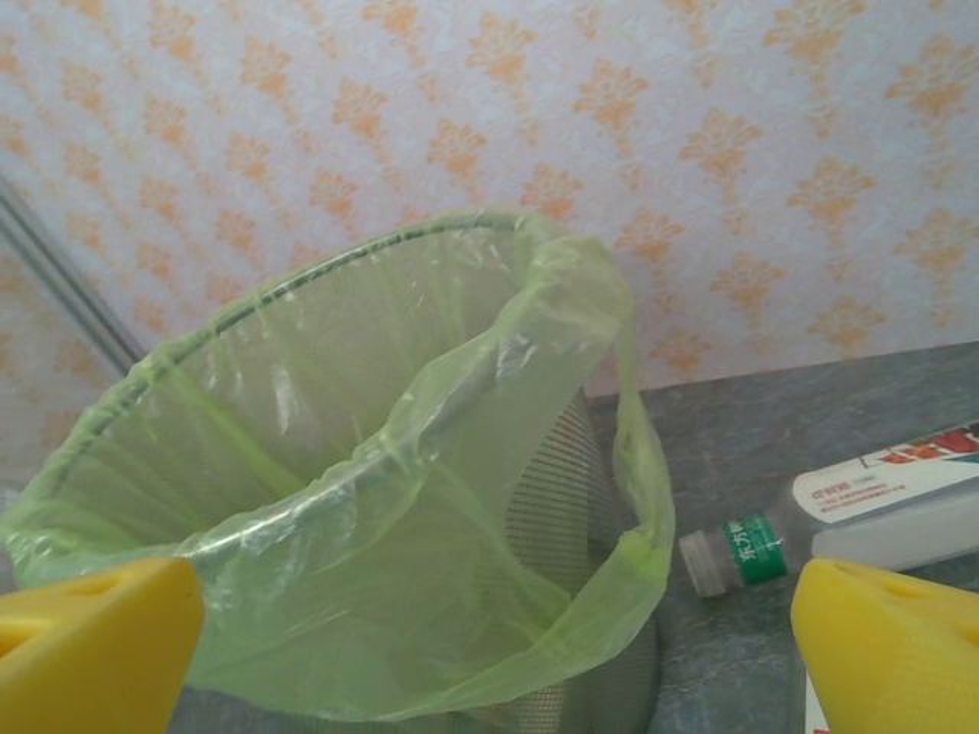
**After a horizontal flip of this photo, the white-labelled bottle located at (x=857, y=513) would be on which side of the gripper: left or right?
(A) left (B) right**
A

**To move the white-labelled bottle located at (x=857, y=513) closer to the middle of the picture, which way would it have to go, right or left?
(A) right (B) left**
B

